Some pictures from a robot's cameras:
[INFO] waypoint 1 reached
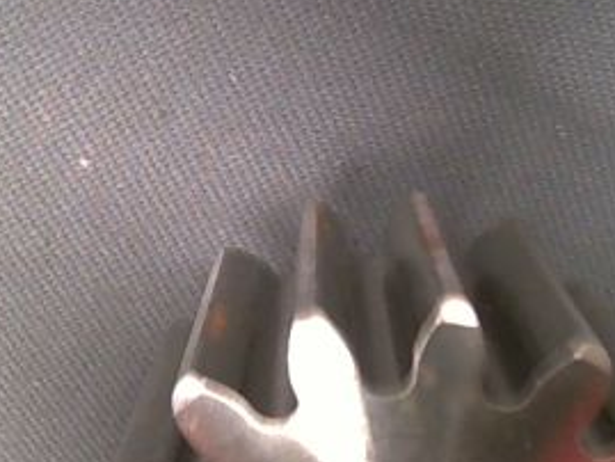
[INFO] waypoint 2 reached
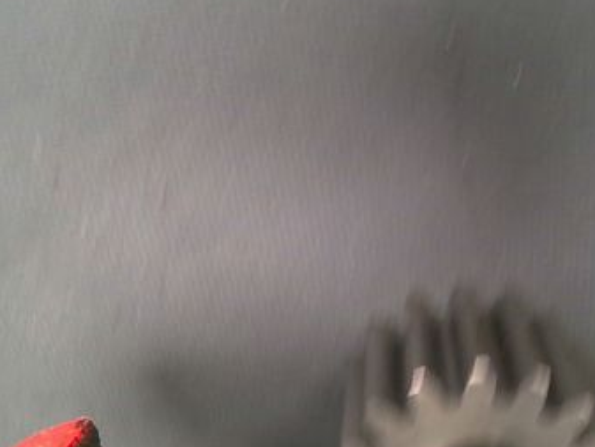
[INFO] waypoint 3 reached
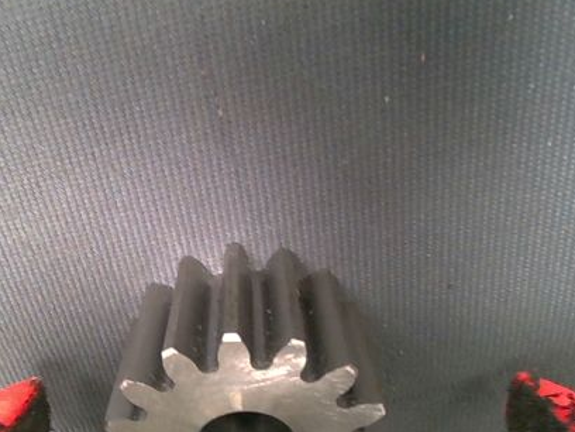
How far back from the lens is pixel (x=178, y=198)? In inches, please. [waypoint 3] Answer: 3.5 inches
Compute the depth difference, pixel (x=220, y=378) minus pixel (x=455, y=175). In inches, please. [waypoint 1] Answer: -1.9 inches
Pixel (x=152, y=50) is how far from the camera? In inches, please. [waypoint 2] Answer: 4.0 inches
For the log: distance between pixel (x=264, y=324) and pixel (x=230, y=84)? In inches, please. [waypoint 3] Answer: 1.4 inches
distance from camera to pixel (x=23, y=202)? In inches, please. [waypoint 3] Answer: 3.4 inches
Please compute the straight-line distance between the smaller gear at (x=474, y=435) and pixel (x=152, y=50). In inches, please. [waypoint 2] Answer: 2.9 inches
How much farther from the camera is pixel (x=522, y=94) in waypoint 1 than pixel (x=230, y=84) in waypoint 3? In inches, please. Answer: 1.1 inches
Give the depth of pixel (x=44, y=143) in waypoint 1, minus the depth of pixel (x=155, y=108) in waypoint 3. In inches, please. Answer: 0.9 inches
